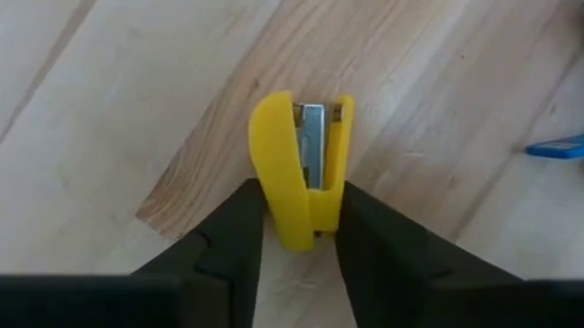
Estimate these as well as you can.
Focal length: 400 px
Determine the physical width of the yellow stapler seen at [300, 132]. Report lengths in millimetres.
22 millimetres, roughly.
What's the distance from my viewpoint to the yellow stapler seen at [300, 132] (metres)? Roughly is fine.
The camera is 0.10 metres from the yellow stapler seen at [300, 132].
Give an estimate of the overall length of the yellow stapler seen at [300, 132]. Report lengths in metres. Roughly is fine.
Roughly 0.04 metres.
